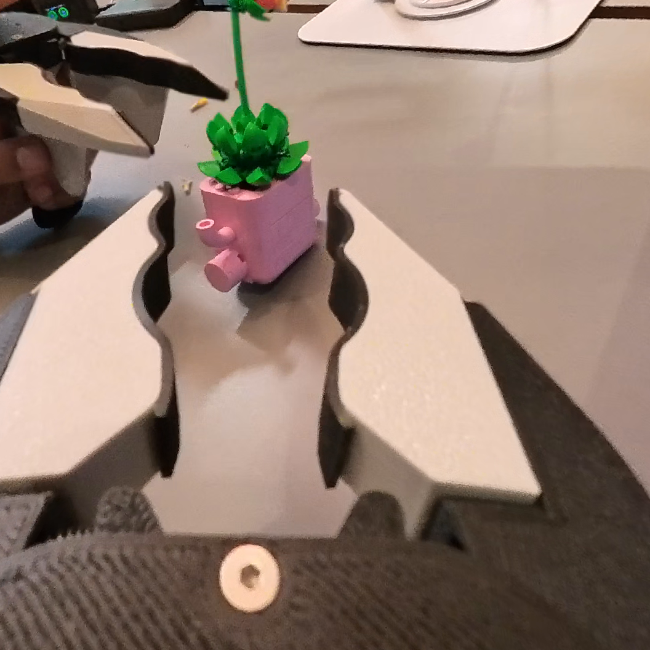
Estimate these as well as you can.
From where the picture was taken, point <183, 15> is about 52.6 cm away.
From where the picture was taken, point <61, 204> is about 28.4 cm away.
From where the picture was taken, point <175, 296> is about 24.8 cm away.
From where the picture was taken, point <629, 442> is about 17.7 cm away.
